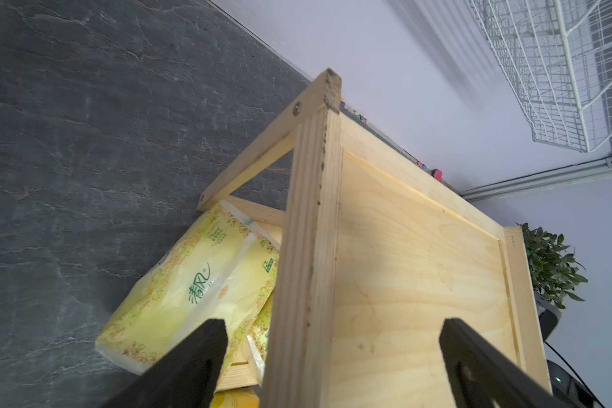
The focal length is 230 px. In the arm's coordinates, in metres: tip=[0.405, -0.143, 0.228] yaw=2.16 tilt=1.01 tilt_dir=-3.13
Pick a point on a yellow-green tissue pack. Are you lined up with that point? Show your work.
Yellow-green tissue pack: at (214, 276)
Where the gripper would land if lowered straight down: (329, 330)
Error right in the image ≈ -0.006 m
Error up in the image ≈ 0.023 m
Image right, in the arm's axes = (cos(yaw), sin(yaw)) = (cos(2.16), sin(2.16)) = (-0.556, 0.831)
Image up, in the arm's axes = (-sin(yaw), cos(yaw)) = (-0.831, -0.556)
Move = error right × image right + error up × image up = -0.006 × (-0.556, 0.831) + 0.023 × (-0.831, -0.556) = (-0.016, -0.018) m
Target = tip + move = (0.405, -0.143) + (-0.016, -0.018) = (0.389, -0.161) m
Length of the move = √((-0.016)² + (-0.018)²) = 0.024 m
Lined up (within 0.02 m)? 0.024 ≥ 0.02, so no
